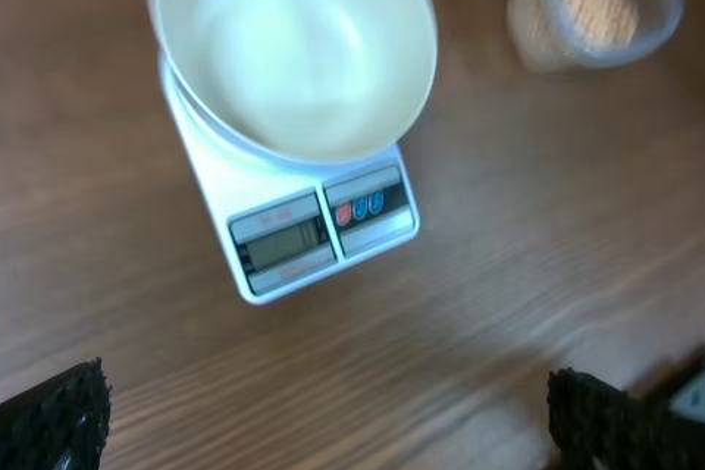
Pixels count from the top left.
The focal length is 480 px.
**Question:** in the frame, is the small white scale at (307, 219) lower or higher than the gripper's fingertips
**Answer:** higher

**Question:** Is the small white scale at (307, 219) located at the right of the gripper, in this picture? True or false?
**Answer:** false

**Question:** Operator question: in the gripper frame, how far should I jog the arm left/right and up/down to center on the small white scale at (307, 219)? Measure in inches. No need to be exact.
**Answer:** left 1; down 3

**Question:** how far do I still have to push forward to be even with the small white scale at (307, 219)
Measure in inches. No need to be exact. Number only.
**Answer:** 9

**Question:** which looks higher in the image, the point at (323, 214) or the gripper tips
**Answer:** the point at (323, 214)

